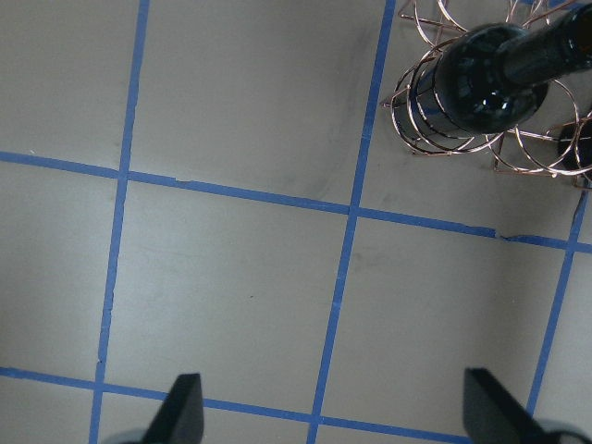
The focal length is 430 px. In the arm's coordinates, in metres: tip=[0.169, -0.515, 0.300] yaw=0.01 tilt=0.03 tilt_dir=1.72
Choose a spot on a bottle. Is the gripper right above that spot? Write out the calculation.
Bottle: pixel (487, 80)
Where the gripper would land: (311, 257)
Error right in the image ≈ 0.107 m
Error up in the image ≈ 0.137 m
Image right, in the arm's axes = (cos(yaw), sin(yaw)) = (cos(0.01), sin(0.01)) = (1.000, 0.010)
Image up, in the arm's axes = (-sin(yaw), cos(yaw)) = (-0.010, 1.000)
Move = error right · image right + error up · image up = 0.107 · (1.000, 0.010) + 0.137 · (-0.010, 1.000) = (0.106, 0.138) m
Target = tip + move = (0.169, -0.515) + (0.106, 0.138) = (0.275, -0.377) m
Distance to move = √(0.106² + 0.138²) = 0.174 m
Lined up (within 0.02 m)? 0.174 ≥ 0.02, so no
